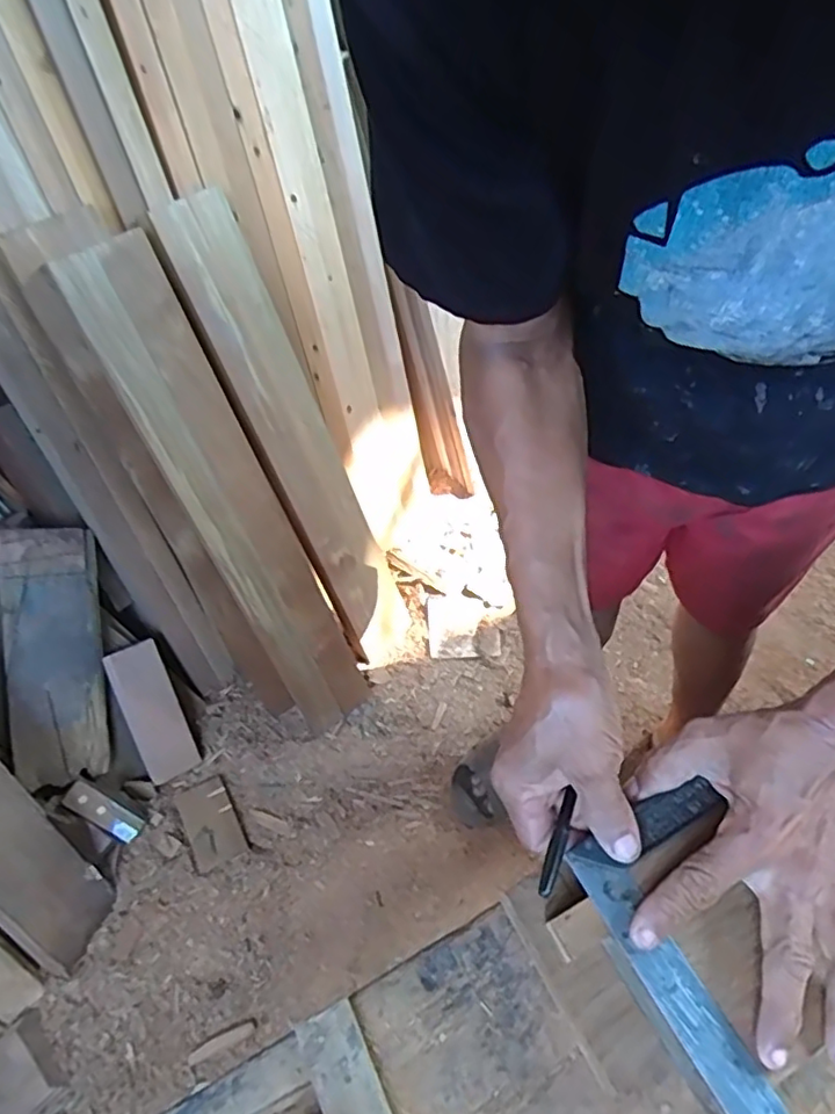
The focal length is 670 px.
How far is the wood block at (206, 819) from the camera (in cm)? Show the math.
Opposite edges: (195, 785), (226, 864)
Physical span ≈ 13.4 cm
Span in pixels = √((226 − 195)² + (864 − 785)²) = 85 px
Depth = focal length × physical span ÷ span in pixels = 670 × 13.4 ÷ 85 = 105.6 cm
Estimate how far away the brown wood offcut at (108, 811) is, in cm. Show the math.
Opposite edges: (68, 788), (137, 837)
Physical span ≈ 12.9 cm
Span in pixels = √((137 − 68)² + (837 − 788)²) = 85 px
Depth = focal length × physical span ÷ span in pixels = 670 × 12.9 ÷ 85 = 101.7 cm
